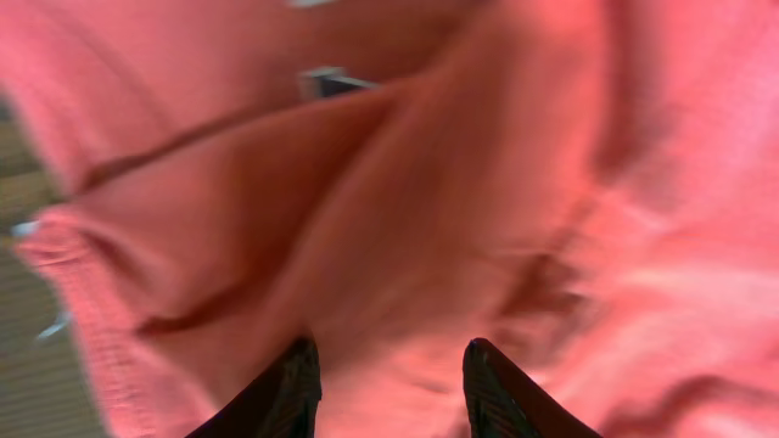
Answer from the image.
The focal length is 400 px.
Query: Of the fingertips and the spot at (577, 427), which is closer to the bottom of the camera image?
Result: The spot at (577, 427)
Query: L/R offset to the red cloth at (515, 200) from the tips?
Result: Right 3.6 centimetres
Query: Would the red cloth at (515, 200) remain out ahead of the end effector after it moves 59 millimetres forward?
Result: No
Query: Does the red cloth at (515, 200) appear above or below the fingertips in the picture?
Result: Above
